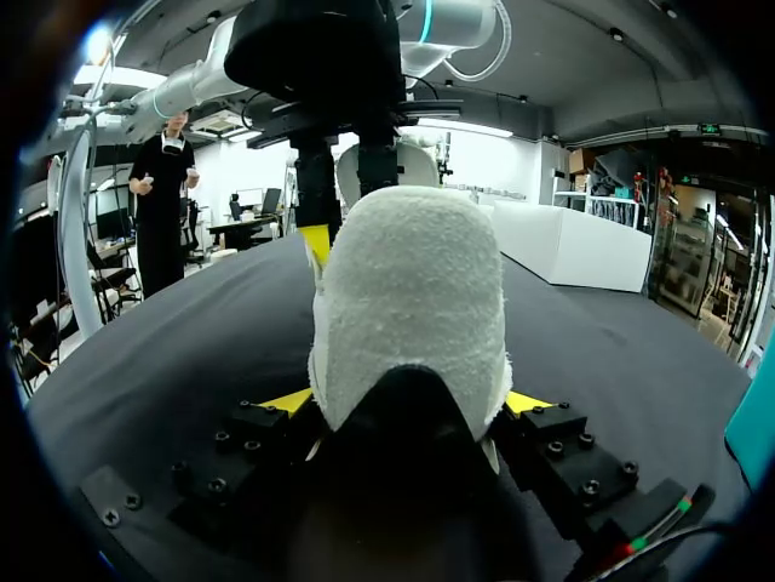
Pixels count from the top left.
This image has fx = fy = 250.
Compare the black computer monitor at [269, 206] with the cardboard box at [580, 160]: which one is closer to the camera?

The black computer monitor is in front.

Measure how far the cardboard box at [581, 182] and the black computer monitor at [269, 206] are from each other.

About 4609mm apart.

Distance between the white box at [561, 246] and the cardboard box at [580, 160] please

About 4610mm.

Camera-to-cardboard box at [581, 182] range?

3279mm, roughly.

